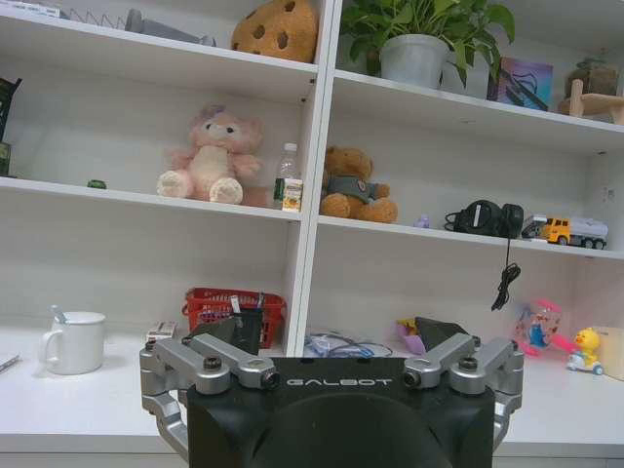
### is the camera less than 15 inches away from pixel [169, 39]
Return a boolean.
false

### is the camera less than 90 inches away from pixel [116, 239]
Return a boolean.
true

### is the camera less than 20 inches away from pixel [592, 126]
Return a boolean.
false

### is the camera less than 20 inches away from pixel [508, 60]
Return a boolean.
false

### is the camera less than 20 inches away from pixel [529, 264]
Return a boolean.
false

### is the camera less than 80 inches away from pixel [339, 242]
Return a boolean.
true

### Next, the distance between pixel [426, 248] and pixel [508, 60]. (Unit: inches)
22.8 inches

